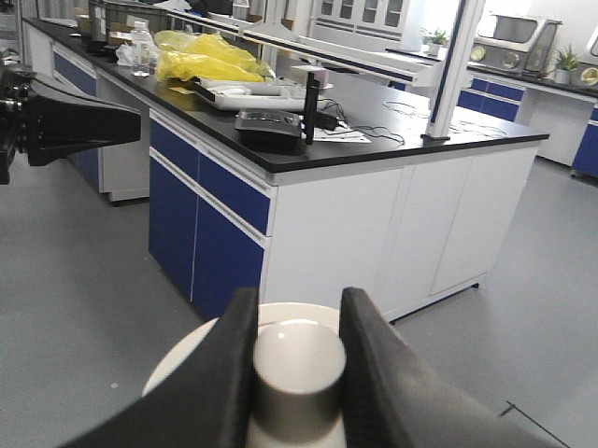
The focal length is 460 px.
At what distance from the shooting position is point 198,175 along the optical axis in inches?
60.63

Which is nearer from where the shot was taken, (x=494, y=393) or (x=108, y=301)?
(x=494, y=393)

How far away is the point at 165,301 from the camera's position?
1.846 m

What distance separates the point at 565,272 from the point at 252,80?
6.684 ft

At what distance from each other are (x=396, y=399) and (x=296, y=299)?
139.0 centimetres

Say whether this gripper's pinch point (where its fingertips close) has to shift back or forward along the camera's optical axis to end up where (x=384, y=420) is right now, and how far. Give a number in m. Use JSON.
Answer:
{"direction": "back", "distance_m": 0.043}

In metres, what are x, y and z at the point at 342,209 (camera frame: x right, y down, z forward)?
(0.125, 0.003, 1.401)

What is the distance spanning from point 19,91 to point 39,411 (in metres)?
1.326

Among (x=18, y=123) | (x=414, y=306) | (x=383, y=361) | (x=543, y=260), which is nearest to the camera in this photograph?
(x=383, y=361)

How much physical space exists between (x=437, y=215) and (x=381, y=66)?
58.8cm

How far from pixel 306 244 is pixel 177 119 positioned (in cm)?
63.1

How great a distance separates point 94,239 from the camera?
2199 millimetres

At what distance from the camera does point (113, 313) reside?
5.705 ft

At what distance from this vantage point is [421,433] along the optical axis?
64mm

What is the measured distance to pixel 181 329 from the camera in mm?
1704

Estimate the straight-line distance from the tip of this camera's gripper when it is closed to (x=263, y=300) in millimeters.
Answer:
1266

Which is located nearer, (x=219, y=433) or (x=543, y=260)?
(x=219, y=433)

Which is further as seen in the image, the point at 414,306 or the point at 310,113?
the point at 414,306

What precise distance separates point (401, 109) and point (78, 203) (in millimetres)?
1742

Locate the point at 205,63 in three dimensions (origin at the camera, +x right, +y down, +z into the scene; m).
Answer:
(-0.358, -0.541, 1.736)

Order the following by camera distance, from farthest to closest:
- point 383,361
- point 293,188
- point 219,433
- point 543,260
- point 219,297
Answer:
point 543,260 → point 219,297 → point 293,188 → point 383,361 → point 219,433

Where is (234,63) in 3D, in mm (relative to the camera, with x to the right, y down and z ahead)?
(-261, -577, 1839)

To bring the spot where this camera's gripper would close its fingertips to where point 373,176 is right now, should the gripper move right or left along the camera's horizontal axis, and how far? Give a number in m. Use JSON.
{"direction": "right", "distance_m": 0.222}

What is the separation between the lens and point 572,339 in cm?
201.6

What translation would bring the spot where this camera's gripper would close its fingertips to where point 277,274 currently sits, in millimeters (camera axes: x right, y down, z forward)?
(-67, 163, 1225)

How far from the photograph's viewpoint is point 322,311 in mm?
175

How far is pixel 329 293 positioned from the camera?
1.533m
